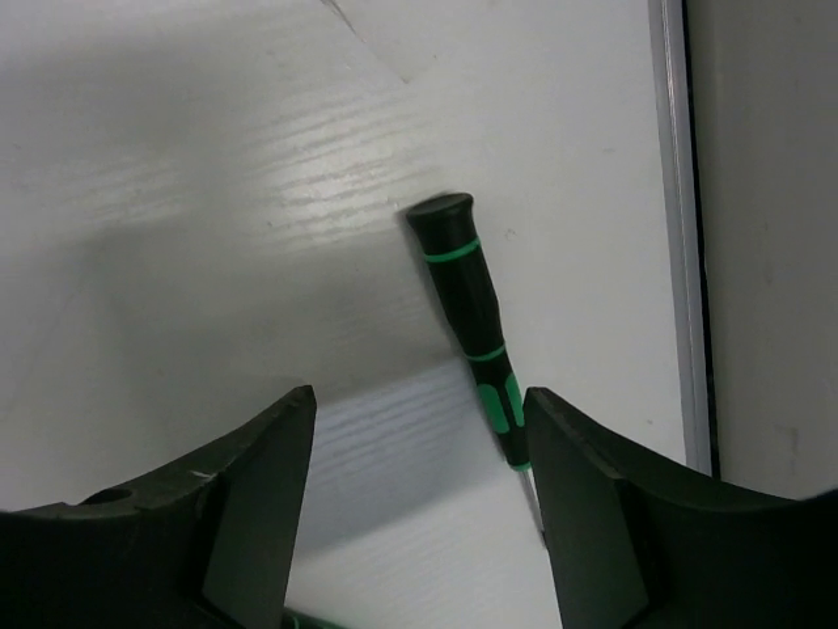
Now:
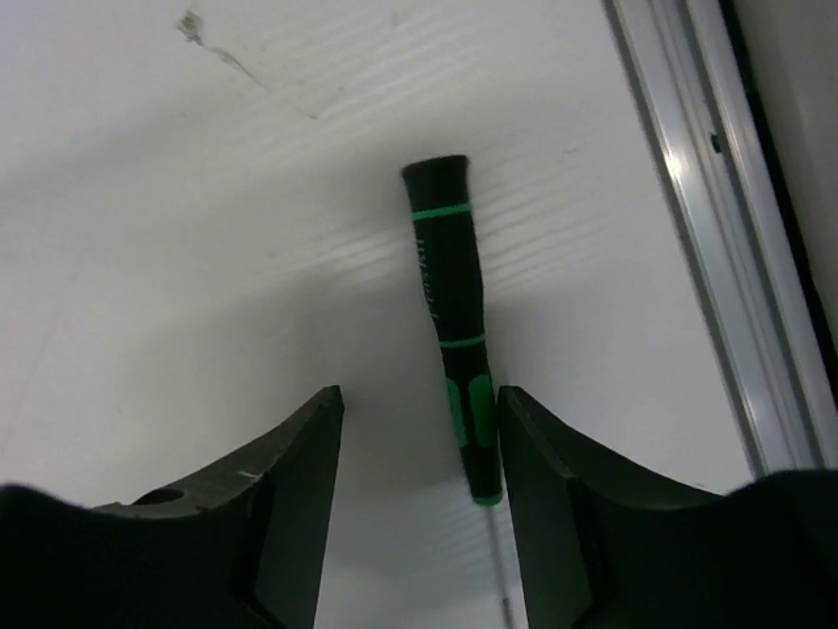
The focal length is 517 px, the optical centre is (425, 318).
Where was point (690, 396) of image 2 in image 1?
[654, 357]
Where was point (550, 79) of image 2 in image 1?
[604, 85]
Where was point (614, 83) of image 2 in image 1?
[648, 99]
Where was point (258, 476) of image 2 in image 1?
on the gripper
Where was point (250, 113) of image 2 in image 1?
[343, 64]
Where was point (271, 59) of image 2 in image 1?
[371, 11]
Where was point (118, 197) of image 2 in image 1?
[182, 132]
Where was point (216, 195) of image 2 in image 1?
[297, 147]
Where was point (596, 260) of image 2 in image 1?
[612, 246]
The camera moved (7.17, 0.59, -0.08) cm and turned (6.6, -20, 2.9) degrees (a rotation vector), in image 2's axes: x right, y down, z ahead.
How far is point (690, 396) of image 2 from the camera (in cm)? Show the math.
In image 1: (654, 357)
Lens distortion: small
Corrected for the turn = (654, 357) rotated by (-6.6, 20, -2.9) degrees = (934, 417)
Shift in x = 934 - 690 = 244 px
Pixels from centre = 934 - 425 = 509 px
Depth = (focal length * move right - pixels from centre * move ahead) / shift = (517 * 7.17 - 509 * (-0.08)) / 244 = (3706.89 - (-40.72)) / 244 = 3747.61 / 244 = 15.4 cm
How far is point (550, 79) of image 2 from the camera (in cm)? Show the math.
In image 1: (604, 85)
Lens distortion: small
Corrected for the turn = (604, 85) rotated by (-6.6, 20, -2.9) degrees = (814, 100)
Shift in x = 814 - 550 = 264 px
Pixels from centre = 814 - 425 = 389 px
Depth = (focal length * move right - pixels from centre * move ahead) / shift = (517 * 7.17 - 389 * (-0.08)) / 264 = (3706.89 - (-31.12)) / 264 = 3738.01 / 264 = 14.2 cm
